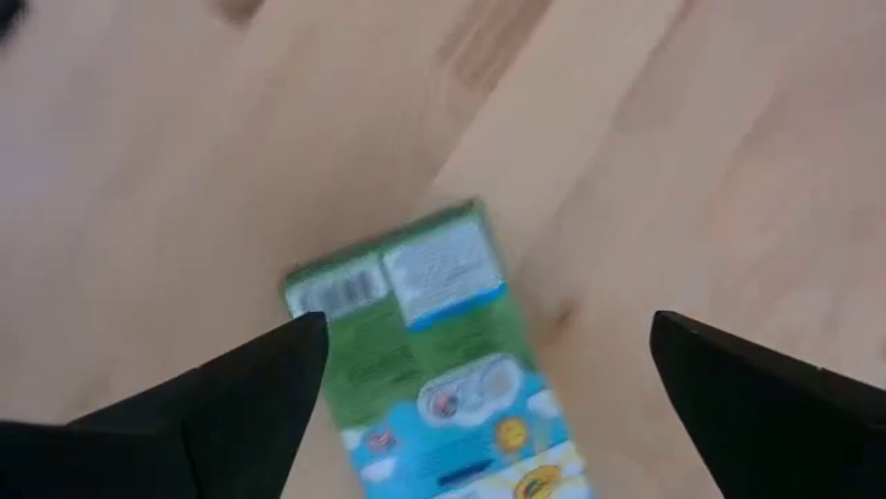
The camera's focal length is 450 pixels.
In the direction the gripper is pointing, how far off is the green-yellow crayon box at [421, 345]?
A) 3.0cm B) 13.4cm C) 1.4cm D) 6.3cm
A
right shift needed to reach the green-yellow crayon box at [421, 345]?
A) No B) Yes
A
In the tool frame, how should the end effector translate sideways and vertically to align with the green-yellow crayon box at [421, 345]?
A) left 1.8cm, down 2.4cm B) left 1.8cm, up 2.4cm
A
